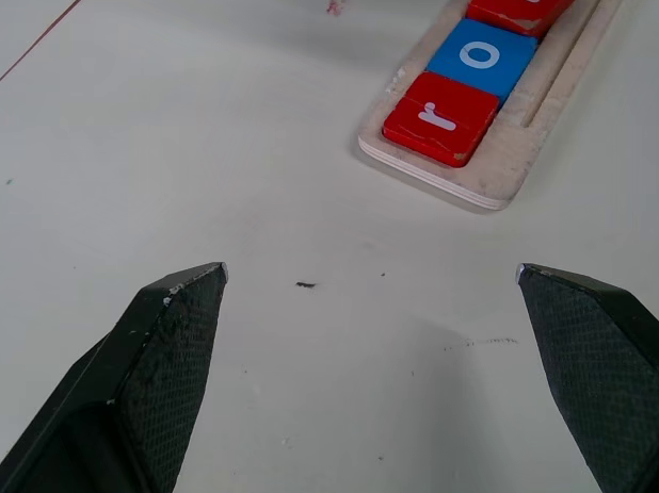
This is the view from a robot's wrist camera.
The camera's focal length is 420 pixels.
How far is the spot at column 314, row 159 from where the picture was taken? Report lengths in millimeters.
The depth is 151 mm.

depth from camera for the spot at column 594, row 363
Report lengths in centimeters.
The camera is 7 cm from the spot at column 594, row 363.

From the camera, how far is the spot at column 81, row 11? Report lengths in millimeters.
The spot at column 81, row 11 sits about 198 mm away.

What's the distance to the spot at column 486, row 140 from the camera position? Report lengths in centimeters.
14 cm.

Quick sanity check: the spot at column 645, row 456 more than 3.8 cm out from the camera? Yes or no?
yes

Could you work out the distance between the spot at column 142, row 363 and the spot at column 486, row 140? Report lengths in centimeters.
Straight line: 12 cm.

